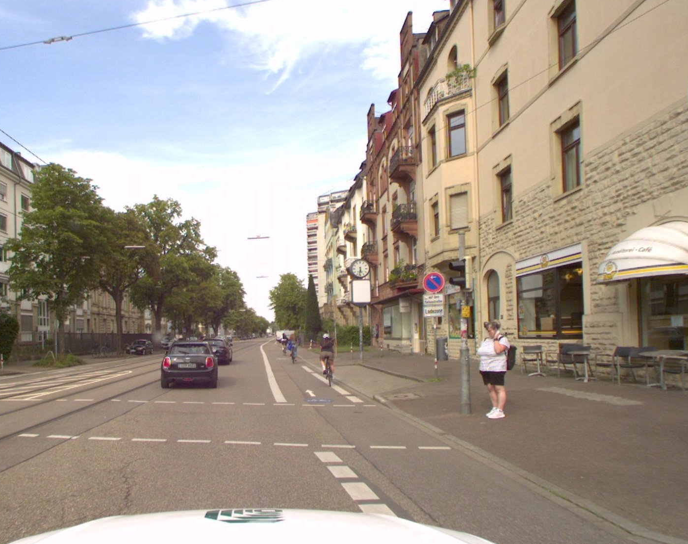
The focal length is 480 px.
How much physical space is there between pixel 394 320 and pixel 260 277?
31712 mm

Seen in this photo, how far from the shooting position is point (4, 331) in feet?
83.5

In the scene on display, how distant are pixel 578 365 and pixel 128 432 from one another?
36.8 ft

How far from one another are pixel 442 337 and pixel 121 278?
2693 cm

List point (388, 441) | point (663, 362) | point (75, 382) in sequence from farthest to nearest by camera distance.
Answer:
point (75, 382) > point (663, 362) > point (388, 441)

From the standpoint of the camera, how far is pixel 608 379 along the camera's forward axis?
12748 mm

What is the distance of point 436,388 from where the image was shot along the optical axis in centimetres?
1246

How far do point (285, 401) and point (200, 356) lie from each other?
11.0ft

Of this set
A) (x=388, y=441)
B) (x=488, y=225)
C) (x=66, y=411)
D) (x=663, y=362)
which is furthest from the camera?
(x=488, y=225)

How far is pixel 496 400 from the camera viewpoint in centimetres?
900

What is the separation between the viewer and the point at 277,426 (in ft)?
25.8

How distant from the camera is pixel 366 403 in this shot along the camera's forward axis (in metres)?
10.9

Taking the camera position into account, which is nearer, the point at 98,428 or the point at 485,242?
the point at 98,428

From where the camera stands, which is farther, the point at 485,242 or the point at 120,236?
the point at 120,236

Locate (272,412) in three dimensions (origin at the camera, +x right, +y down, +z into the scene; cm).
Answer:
(-148, 281, 935)

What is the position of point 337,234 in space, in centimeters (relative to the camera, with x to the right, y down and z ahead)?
(-158, -498, 6891)

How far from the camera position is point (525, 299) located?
18.2 metres

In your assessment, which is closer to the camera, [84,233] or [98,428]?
[98,428]

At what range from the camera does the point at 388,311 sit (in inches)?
1554

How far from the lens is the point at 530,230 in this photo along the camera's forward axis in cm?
1764

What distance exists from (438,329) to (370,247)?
1698cm

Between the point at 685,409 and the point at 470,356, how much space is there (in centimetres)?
321

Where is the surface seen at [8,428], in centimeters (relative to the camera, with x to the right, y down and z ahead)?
(-554, 252, 666)
